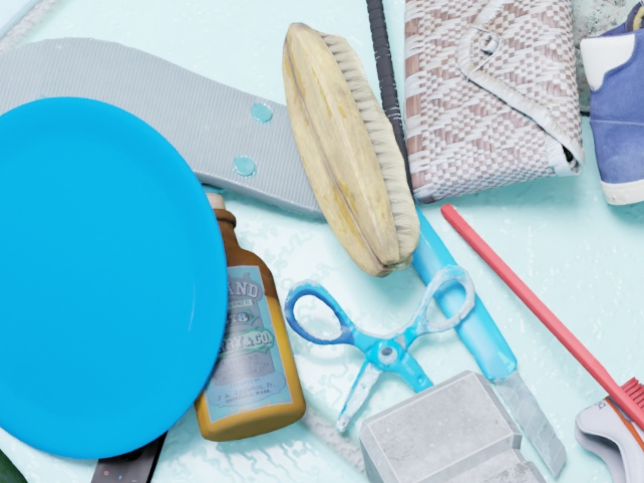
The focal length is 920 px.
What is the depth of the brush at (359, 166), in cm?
60.6
